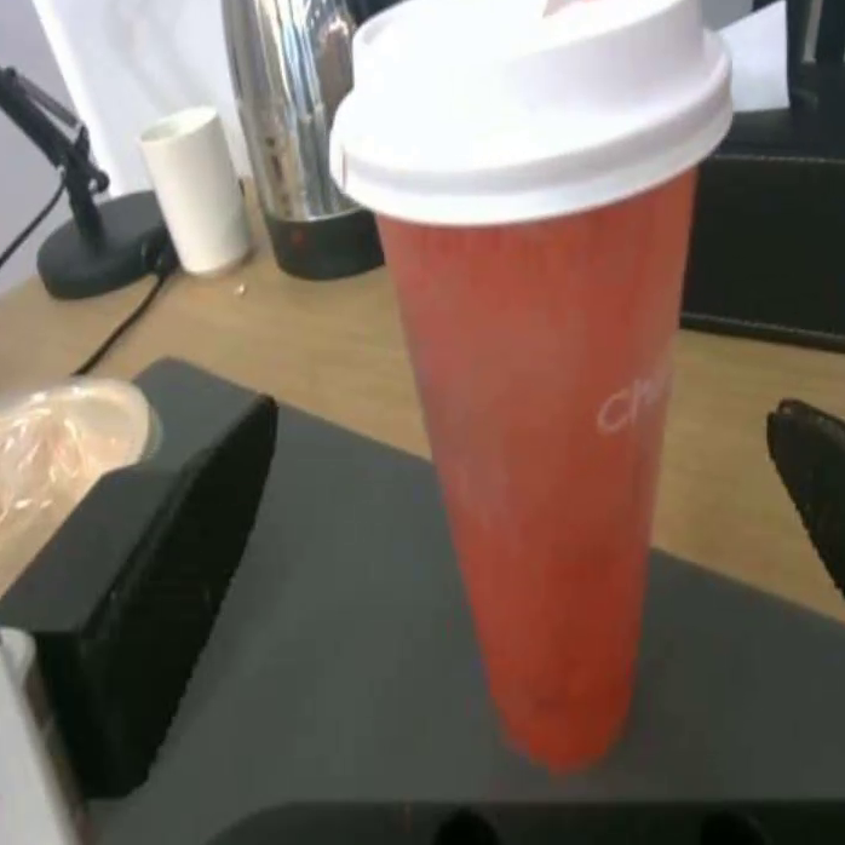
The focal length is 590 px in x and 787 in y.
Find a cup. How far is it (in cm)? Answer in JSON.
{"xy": [185, 145], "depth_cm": 48.8}
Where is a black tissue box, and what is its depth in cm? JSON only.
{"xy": [795, 188], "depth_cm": 32.0}
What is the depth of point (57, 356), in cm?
49.7
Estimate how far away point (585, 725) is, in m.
0.20
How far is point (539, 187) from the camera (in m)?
0.10
